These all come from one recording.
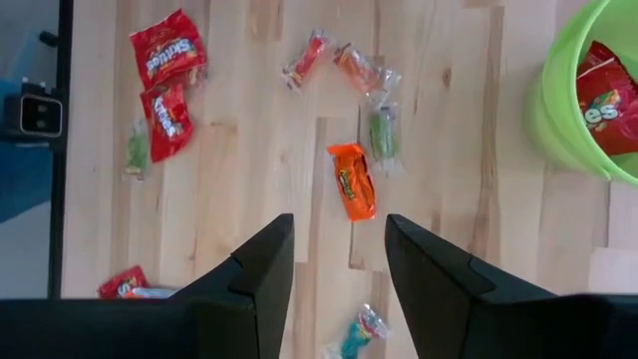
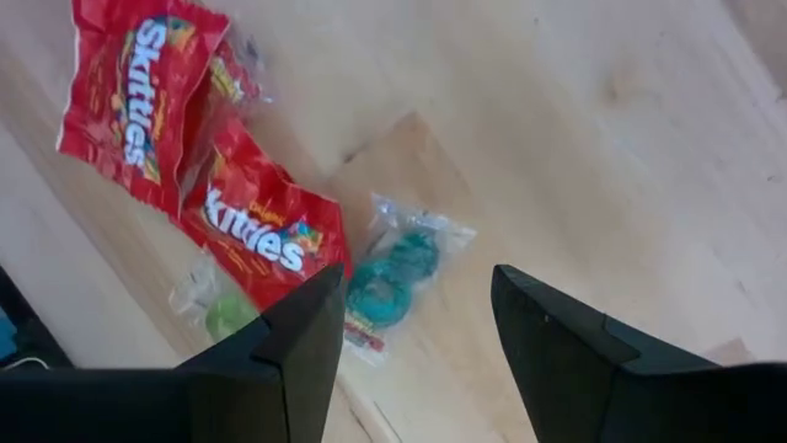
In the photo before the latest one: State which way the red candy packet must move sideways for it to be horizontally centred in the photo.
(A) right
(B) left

A

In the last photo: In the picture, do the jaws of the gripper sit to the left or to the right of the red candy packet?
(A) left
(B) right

B

